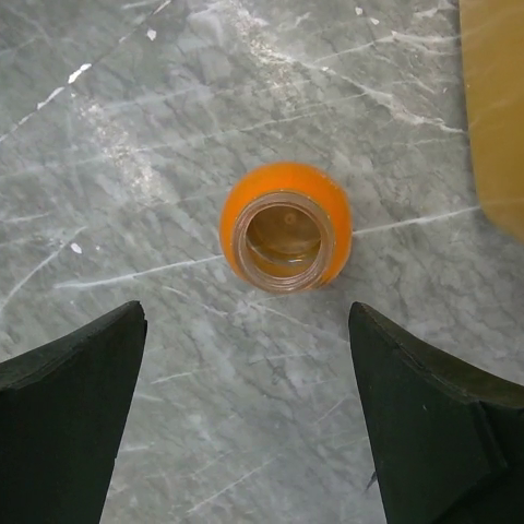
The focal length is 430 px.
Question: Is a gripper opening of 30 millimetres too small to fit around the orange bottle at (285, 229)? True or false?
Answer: true

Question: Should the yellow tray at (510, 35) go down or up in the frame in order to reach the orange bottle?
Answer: down

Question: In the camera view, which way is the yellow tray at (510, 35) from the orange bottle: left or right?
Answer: right

